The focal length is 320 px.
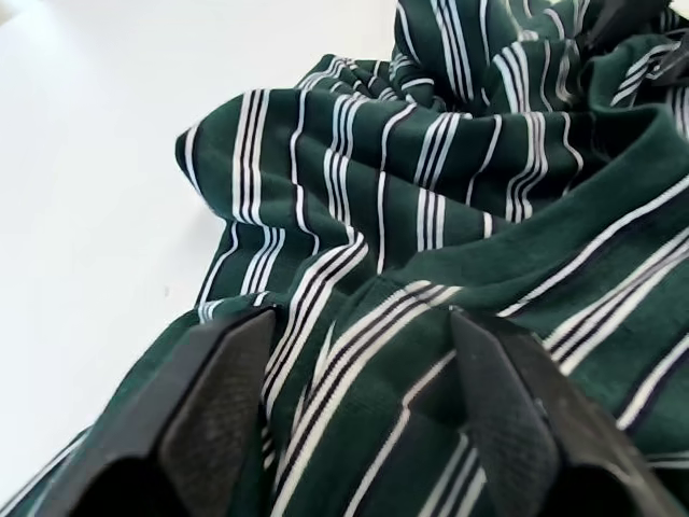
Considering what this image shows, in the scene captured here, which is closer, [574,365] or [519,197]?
[574,365]

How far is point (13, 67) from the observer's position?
0.228 metres

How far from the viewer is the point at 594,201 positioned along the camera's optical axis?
0.099 meters

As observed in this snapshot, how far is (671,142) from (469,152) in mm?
56

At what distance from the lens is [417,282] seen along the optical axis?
0.101 m

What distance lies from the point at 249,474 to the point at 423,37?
0.185m

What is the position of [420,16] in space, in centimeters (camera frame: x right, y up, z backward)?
(3.1, 12.1, -14.9)

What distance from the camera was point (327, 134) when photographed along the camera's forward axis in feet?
0.407

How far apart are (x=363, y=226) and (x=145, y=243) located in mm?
99

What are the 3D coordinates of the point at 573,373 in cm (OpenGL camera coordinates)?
(5.5, -2.3, -8.1)

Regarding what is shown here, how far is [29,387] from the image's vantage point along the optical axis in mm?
113

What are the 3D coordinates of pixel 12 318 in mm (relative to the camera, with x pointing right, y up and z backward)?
(-135, -15, -128)

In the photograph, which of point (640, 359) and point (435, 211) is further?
point (435, 211)

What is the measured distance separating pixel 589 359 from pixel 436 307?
0.039 m

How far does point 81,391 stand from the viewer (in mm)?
111

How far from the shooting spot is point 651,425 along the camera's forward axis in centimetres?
7.3

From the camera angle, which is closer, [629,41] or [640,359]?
[640,359]

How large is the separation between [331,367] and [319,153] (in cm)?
7.9

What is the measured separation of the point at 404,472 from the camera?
0.078m

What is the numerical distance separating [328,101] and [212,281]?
8.0 centimetres

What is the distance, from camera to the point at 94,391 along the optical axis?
0.364ft
